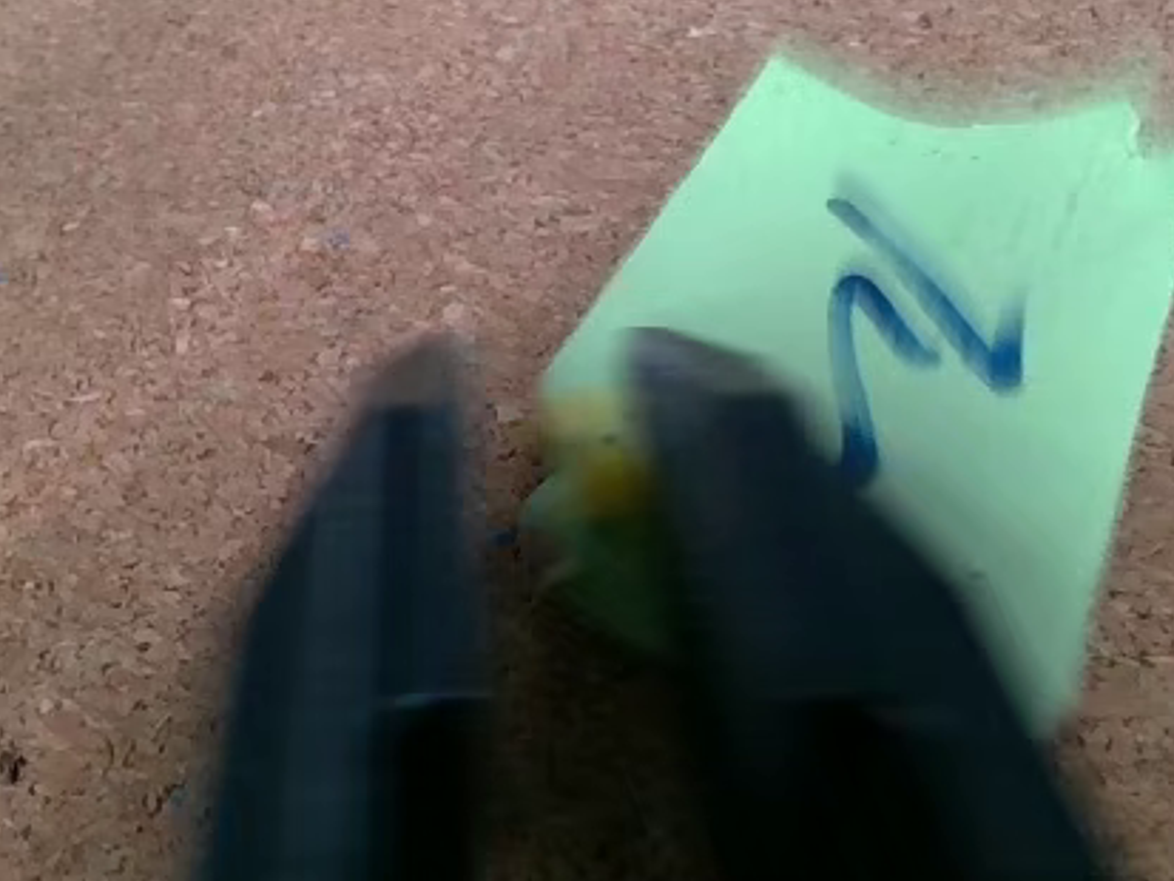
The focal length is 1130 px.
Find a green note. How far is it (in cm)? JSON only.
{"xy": [956, 288], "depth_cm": 11.2}
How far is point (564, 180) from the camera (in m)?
0.139
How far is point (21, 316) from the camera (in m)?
0.134
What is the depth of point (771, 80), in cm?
14.5
